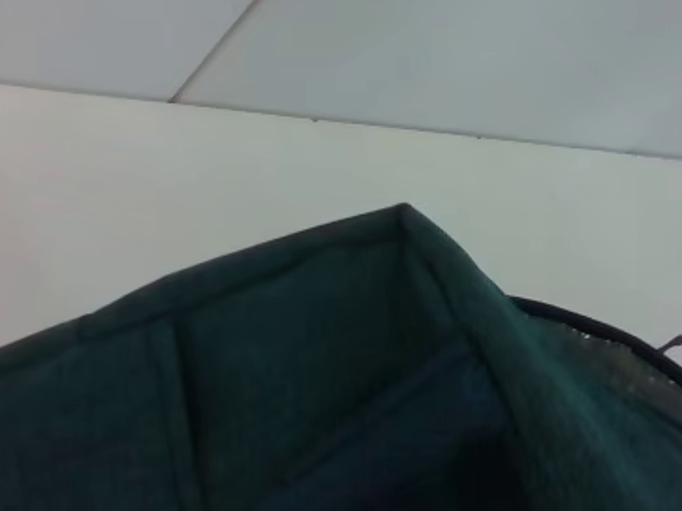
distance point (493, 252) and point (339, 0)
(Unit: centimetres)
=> Around 18.6 centimetres, point to point.
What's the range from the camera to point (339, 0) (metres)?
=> Somewhere near 0.498 metres.
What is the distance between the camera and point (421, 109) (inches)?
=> It's 24.4 inches away.
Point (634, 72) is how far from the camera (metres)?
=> Looks like 0.672 metres.
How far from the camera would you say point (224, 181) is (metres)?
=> Somewhere near 0.520 metres.
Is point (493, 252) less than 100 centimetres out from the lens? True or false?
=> true
